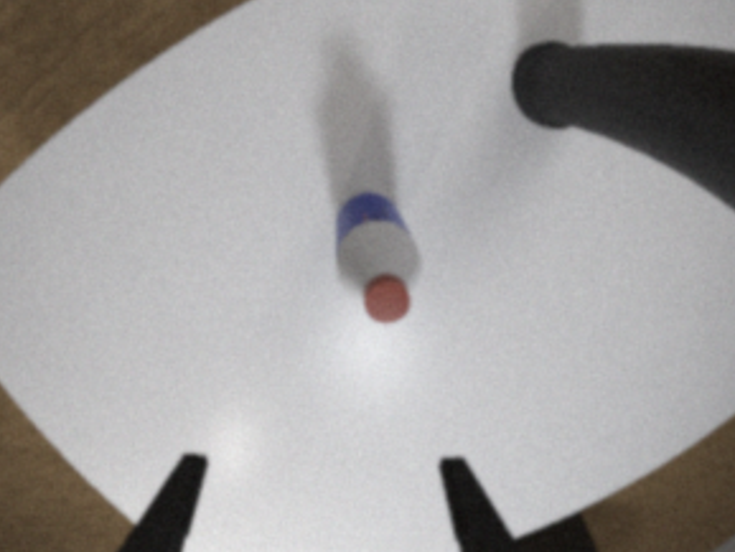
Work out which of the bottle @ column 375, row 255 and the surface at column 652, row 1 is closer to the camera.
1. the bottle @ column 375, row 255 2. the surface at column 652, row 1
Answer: 1
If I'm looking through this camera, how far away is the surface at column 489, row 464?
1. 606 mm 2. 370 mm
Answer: 1
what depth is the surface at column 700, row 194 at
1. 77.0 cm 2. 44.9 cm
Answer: 2
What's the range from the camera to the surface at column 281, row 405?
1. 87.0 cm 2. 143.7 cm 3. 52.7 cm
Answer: 3
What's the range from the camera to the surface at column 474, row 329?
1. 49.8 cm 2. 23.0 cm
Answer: 1
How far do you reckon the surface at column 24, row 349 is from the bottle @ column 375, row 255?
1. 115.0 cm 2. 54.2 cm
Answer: 2
